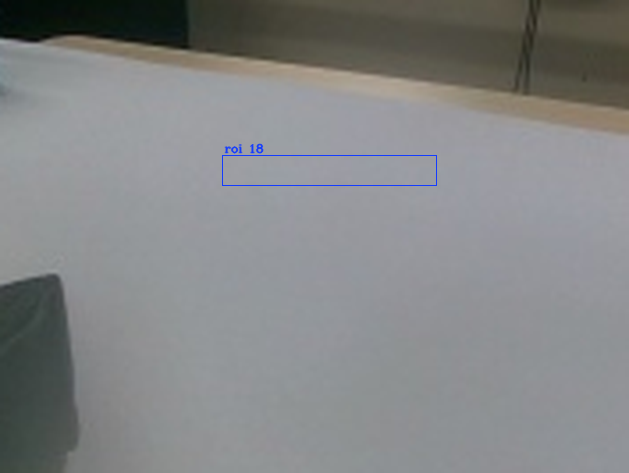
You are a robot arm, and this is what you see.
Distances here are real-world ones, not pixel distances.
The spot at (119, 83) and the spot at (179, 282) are 285 mm apart.
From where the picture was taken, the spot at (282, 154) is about 431 mm away.
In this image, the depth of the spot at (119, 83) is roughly 556 mm.
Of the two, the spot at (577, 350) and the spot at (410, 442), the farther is the spot at (577, 350).
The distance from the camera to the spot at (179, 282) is 315 mm.
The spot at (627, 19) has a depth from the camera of 1434 mm.
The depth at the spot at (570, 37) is 1493 mm.
